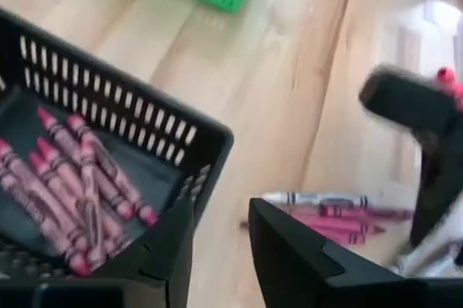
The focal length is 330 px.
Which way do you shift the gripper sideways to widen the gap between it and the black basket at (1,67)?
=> Right
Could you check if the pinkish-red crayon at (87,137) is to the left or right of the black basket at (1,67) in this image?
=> Right
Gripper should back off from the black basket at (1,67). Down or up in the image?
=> Down
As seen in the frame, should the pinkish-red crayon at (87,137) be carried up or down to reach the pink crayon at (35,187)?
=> Down
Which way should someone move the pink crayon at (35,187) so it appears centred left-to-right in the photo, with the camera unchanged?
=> Right
